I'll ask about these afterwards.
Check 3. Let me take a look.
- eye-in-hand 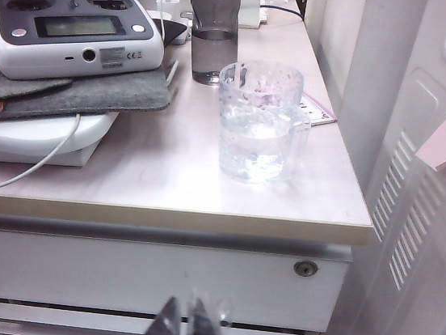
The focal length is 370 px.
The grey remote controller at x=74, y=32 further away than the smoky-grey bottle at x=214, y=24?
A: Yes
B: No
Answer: B
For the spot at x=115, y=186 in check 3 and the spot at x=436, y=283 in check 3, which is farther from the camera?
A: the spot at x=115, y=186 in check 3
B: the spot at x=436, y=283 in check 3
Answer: B
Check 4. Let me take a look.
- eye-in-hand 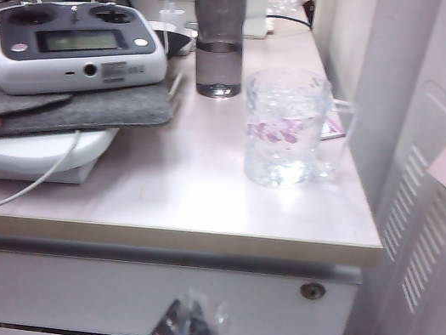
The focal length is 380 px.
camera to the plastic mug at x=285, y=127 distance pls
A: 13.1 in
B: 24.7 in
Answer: A
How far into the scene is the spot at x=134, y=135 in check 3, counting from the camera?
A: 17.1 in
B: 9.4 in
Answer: A
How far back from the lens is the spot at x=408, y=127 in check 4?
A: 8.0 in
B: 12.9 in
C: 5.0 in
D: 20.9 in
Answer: D
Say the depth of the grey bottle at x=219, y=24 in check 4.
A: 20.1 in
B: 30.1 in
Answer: A
